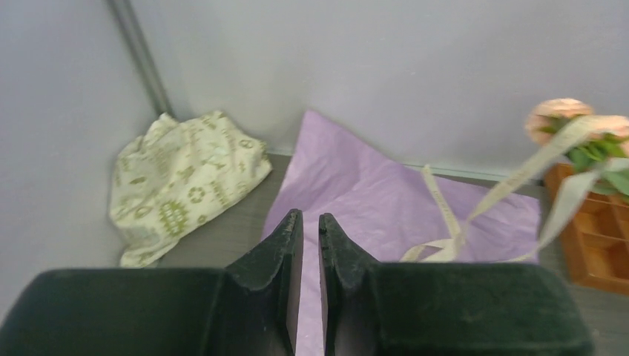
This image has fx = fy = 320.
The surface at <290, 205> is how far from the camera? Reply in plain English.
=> Looking through the camera, the surface at <290, 205> is about 599mm away.
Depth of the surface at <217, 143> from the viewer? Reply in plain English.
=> The surface at <217, 143> appears at a camera distance of 635mm.
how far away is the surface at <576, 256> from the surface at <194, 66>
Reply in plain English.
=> distance from the surface at <194, 66> to the surface at <576, 256> is roughly 804mm
